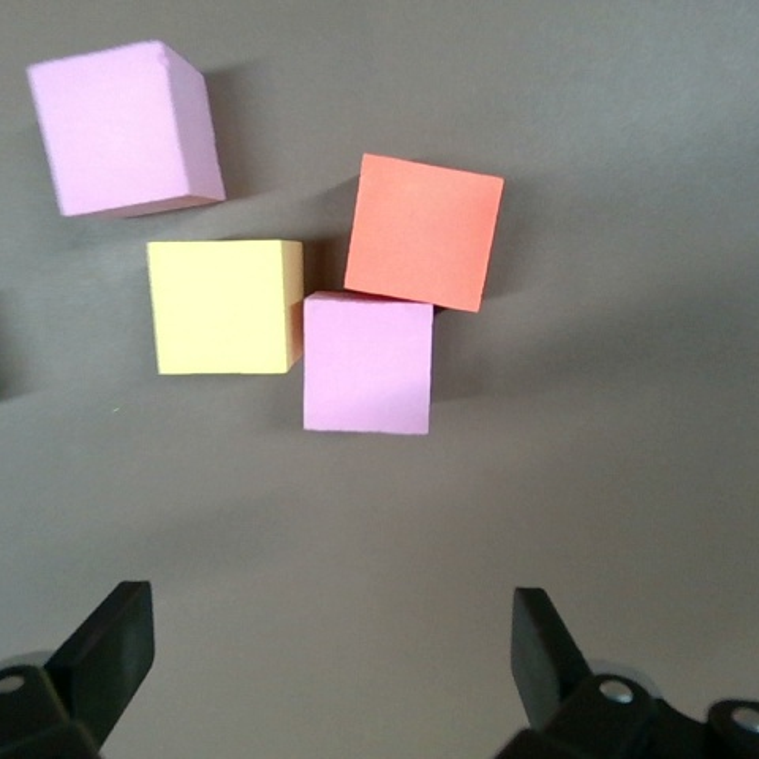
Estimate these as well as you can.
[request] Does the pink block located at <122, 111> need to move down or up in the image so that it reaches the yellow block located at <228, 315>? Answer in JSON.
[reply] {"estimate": "down"}
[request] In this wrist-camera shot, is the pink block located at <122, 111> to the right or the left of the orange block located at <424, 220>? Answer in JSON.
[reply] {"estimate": "left"}
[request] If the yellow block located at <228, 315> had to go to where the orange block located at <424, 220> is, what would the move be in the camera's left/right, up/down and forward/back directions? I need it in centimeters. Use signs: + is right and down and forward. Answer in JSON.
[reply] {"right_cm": 8.9, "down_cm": -4.1, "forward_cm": -0.7}
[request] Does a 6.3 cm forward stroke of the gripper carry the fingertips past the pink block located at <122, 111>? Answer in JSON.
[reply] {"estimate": false}
